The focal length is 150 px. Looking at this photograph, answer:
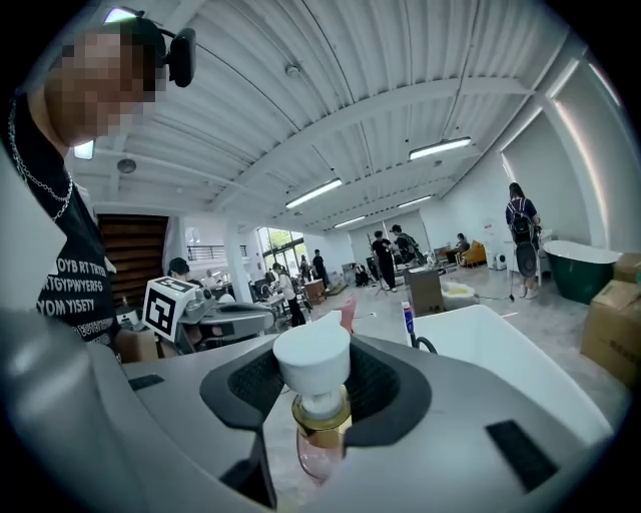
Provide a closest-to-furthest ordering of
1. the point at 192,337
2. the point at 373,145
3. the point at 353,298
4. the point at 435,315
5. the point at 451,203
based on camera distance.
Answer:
the point at 192,337, the point at 435,315, the point at 353,298, the point at 373,145, the point at 451,203

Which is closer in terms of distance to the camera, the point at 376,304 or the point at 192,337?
the point at 192,337

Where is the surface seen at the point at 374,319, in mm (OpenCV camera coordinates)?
(1046, 1125, 2630)

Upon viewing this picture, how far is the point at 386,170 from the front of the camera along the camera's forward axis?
2862 millimetres

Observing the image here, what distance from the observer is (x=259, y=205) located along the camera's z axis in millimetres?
3179

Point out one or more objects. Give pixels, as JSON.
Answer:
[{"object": "bottle", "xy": [318, 446]}]

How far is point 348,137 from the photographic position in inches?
70.04

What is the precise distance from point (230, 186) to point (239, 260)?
4.444ft

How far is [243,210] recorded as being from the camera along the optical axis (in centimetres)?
314.7

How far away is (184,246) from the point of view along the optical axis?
6.585 feet

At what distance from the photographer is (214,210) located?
2357 mm

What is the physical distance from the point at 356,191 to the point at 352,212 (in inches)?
44.31

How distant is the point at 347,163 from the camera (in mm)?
2420

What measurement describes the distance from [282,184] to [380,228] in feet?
11.934

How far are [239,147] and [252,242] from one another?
13.927ft

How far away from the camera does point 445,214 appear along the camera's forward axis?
4337mm

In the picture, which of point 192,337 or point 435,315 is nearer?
point 192,337

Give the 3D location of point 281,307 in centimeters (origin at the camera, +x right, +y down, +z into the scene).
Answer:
(-92.2, 120.7, 365.6)
